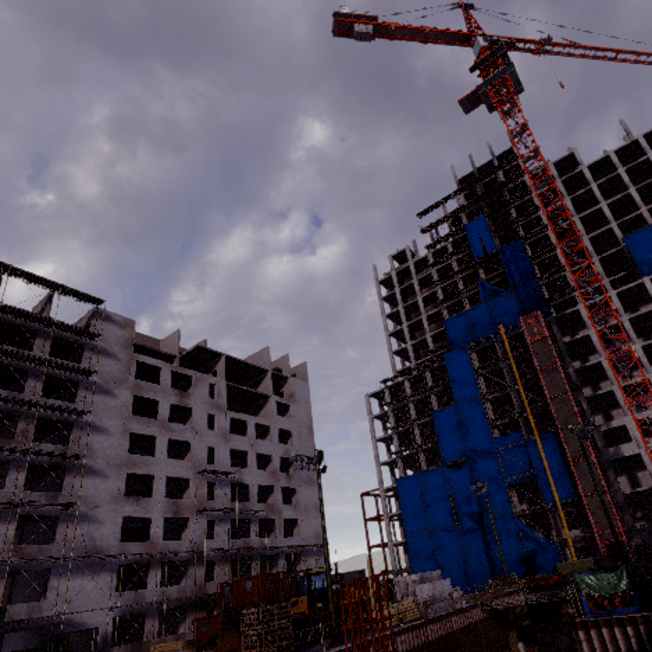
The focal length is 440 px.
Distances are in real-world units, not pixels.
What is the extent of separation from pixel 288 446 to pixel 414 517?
20.4m

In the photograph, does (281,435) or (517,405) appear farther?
(281,435)

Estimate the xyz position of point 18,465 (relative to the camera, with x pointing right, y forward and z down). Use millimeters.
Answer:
(-24152, 37498, 11294)

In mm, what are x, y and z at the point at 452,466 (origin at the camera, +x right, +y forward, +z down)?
(18160, 60345, 20171)

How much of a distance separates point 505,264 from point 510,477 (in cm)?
3333

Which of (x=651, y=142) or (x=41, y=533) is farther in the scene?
(x=651, y=142)

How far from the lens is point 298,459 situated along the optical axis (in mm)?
29431

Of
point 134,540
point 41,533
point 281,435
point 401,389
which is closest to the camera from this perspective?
point 41,533

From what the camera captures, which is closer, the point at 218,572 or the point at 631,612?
the point at 631,612

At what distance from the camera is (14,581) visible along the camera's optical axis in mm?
40007

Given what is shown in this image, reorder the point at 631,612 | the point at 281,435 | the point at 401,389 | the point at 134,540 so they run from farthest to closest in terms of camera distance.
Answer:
the point at 401,389
the point at 281,435
the point at 134,540
the point at 631,612

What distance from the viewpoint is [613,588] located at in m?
17.9

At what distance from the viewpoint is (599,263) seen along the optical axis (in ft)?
205

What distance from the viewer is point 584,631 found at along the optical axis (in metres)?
17.6

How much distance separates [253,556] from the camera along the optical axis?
4931cm

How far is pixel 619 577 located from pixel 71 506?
39.8m

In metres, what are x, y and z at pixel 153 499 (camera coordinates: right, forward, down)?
(-16.50, 44.07, 17.10)

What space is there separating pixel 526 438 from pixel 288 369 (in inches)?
1403

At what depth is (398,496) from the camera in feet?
227

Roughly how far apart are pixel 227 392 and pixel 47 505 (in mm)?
25681

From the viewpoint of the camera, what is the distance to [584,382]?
56.6 m

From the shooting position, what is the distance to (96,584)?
37.3 m

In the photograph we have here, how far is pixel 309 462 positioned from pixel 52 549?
75.2ft
